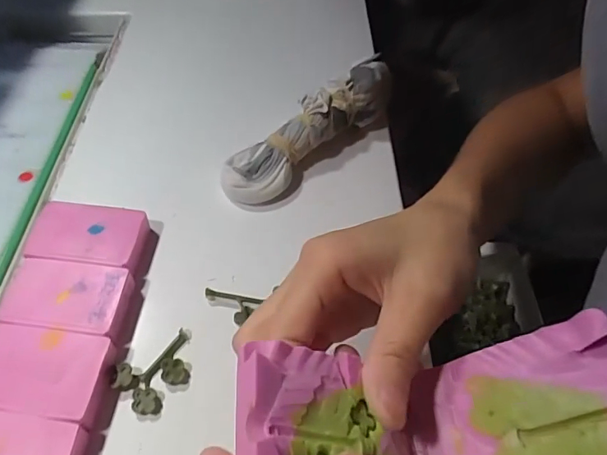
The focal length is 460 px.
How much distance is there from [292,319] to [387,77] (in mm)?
232

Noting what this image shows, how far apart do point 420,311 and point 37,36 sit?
19.90 inches

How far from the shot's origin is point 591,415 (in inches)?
6.29

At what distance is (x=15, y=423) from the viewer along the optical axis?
20.6 centimetres

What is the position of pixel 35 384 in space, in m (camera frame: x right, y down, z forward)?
(-0.138, 0.081, 0.218)

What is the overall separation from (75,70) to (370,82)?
0.26 meters

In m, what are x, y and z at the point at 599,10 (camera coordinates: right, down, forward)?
(0.148, -0.111, 0.255)

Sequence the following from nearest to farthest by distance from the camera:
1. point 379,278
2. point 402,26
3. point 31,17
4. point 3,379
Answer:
point 379,278 < point 3,379 < point 31,17 < point 402,26

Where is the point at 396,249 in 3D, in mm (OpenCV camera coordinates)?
(36, 9, 189)

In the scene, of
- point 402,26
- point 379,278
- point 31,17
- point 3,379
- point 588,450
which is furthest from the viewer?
point 402,26

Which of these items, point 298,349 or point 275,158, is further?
point 275,158

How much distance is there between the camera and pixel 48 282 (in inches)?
10.01

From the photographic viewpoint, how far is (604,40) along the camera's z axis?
0.26 meters

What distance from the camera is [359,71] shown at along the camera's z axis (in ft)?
1.14

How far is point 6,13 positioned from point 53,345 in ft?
1.41

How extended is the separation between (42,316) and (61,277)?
26 mm

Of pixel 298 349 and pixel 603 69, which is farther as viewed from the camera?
pixel 603 69

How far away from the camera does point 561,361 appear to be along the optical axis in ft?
0.55

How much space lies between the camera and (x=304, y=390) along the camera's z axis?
0.16m

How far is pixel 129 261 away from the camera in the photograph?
0.886ft

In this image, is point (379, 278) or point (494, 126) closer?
point (379, 278)

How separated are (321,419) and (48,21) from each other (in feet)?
1.70

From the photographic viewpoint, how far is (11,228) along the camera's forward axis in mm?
286
